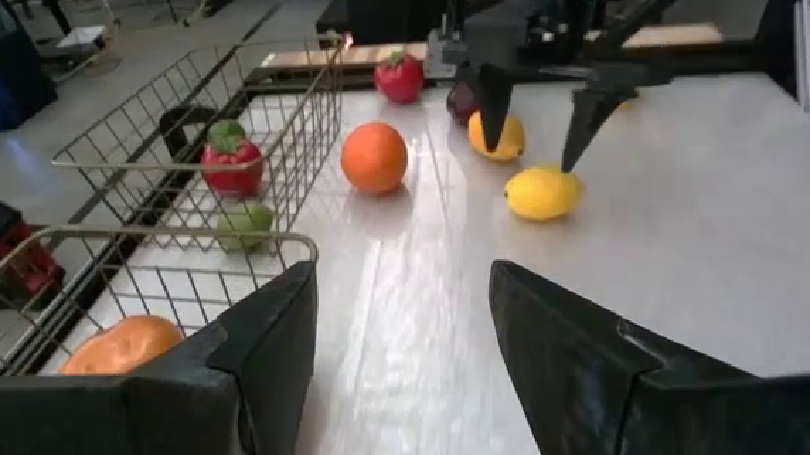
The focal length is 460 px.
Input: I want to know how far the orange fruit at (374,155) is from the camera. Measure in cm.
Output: 46.9 centimetres
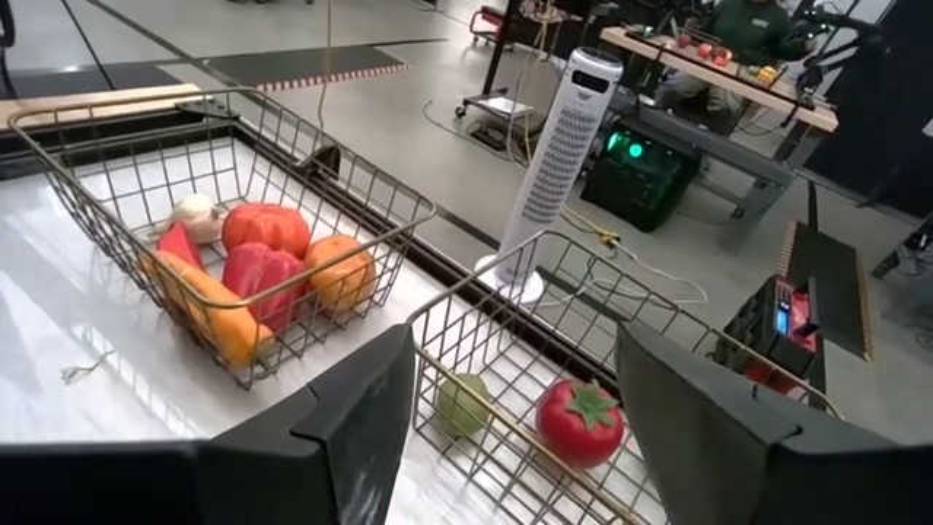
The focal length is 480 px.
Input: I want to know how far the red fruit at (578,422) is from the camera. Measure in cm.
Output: 37.5 centimetres
